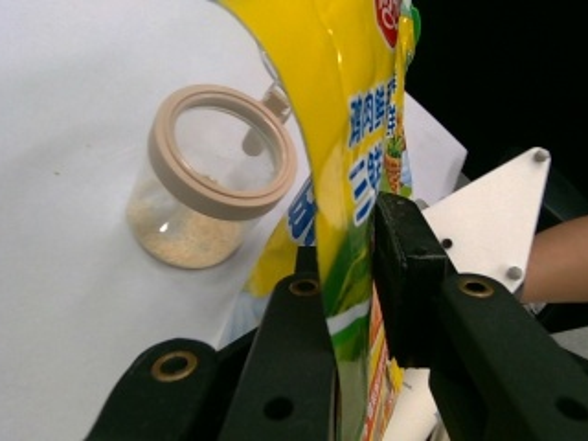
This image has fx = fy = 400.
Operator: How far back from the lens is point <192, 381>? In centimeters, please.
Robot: Maybe 5.8 cm.
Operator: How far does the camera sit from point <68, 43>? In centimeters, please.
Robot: 31.1 cm from the camera.
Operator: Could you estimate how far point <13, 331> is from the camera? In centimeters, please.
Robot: It's 21.7 cm away.
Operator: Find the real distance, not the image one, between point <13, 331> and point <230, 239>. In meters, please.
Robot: Looks like 0.123 m.
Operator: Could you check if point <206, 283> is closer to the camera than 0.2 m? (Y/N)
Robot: N
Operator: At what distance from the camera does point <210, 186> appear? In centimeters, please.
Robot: The depth is 19.9 cm.
